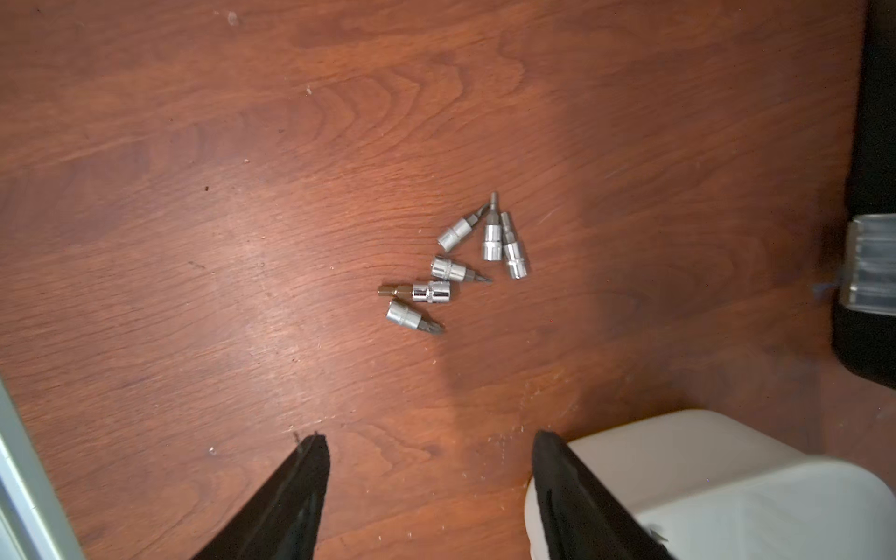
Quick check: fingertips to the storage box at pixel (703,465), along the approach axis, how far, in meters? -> ~0.028 m.
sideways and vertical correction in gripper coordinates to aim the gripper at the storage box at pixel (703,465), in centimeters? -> 12.0 cm to the right / 4.5 cm down.
